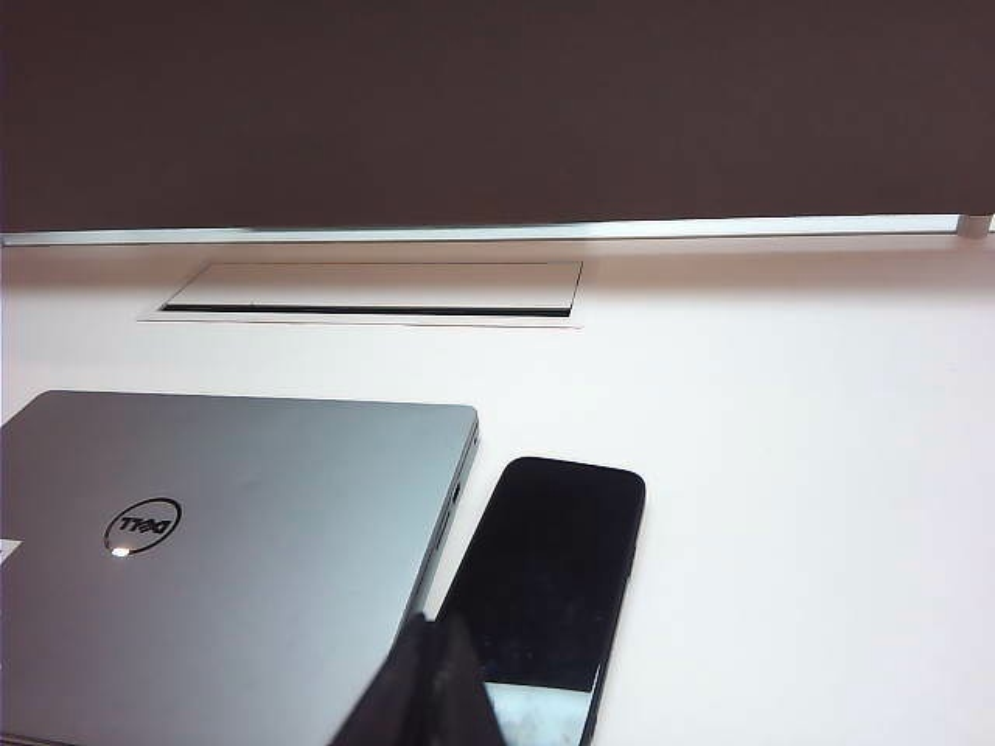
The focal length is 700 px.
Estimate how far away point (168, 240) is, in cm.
75.9
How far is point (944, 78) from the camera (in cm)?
51.0
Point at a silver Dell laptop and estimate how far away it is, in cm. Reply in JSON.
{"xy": [219, 566], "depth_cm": 35.4}
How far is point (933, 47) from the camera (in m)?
0.499
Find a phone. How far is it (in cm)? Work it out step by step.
Location: (537, 589)
Opposite edges: (452, 581), (616, 619)
Size in the image = sqrt((616 - 452)^2 + (619 - 581)^2) = 168 px
True size ≈ 7.9 cm
Depth = focal length * true size / size in the image = 700 * 7.9 / 168 = 32.9 cm
